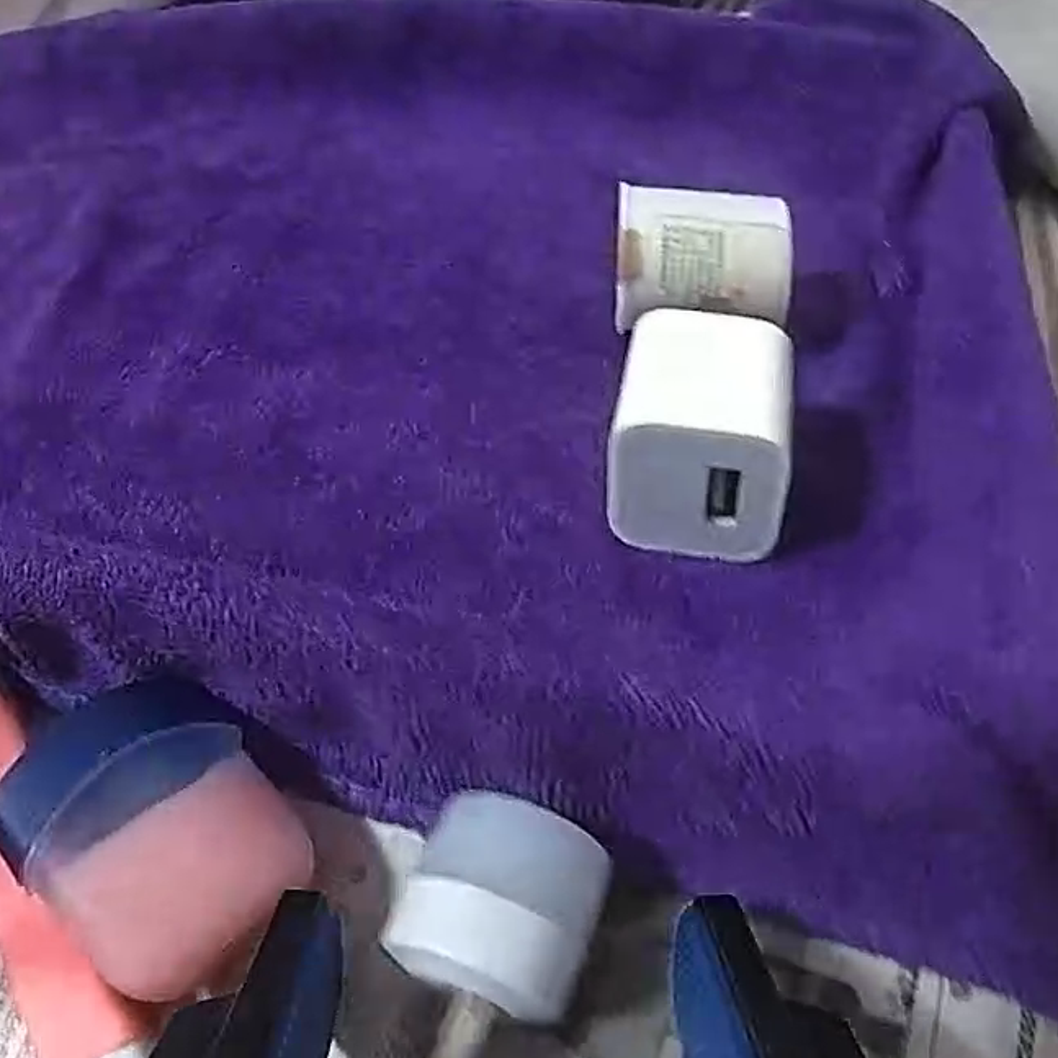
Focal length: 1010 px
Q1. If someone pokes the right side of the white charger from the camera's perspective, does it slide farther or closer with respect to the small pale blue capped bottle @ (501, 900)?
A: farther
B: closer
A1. B

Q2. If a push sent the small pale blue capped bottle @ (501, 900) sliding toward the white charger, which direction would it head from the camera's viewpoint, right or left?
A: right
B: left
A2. A

